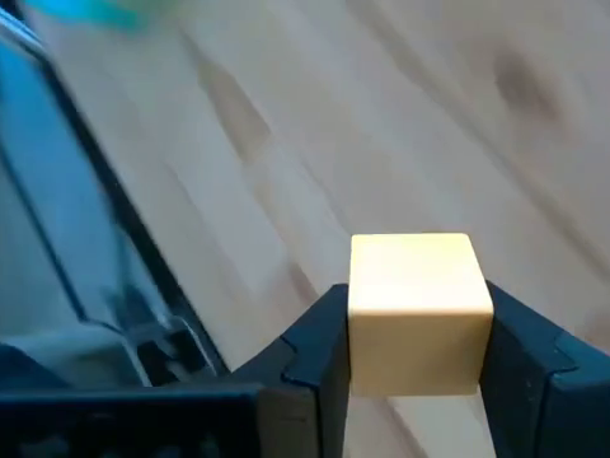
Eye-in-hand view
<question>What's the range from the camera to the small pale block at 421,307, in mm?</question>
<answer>84 mm</answer>
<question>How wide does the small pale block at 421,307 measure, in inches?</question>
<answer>1.2 in</answer>
